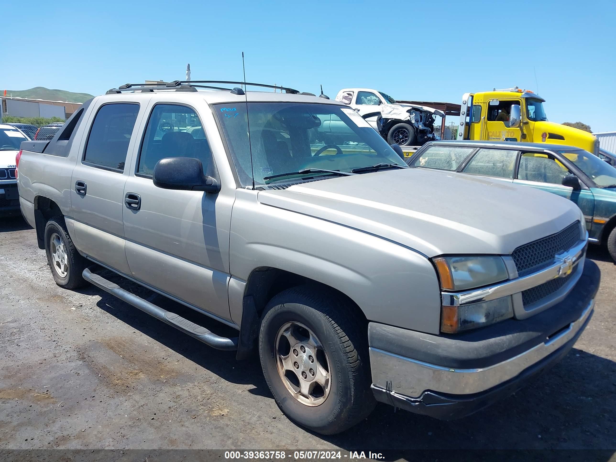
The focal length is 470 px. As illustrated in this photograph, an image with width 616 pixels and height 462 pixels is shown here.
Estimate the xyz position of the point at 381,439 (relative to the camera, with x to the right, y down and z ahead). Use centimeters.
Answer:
(42, 120, 273)

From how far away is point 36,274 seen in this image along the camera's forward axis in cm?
589

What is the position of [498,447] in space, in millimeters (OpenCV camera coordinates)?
(1075, 1219, 2672)

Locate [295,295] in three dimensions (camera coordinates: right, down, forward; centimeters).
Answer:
(-7, 36, 266)

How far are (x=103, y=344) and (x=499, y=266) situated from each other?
10.7 ft

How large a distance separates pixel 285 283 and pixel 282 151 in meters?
0.91

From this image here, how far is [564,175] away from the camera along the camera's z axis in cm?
707

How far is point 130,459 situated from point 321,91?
3869 mm

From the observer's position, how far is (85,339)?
4090mm

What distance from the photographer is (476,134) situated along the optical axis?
1370 cm

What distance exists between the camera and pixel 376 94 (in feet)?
57.5

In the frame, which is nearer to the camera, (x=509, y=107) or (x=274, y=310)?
(x=274, y=310)

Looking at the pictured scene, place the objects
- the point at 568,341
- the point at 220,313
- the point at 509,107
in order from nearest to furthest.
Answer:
the point at 568,341 → the point at 220,313 → the point at 509,107

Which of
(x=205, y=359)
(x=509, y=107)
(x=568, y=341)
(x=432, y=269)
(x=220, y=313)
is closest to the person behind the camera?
(x=432, y=269)

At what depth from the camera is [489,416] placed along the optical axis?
297cm

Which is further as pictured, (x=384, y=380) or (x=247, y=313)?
(x=247, y=313)

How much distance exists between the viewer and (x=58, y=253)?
203 inches

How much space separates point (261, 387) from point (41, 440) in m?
1.36

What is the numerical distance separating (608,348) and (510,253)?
2.46 meters

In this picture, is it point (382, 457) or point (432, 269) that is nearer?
point (432, 269)

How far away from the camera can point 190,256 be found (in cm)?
324

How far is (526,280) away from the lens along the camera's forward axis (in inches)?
89.7

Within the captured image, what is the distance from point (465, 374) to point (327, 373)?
32.0 inches
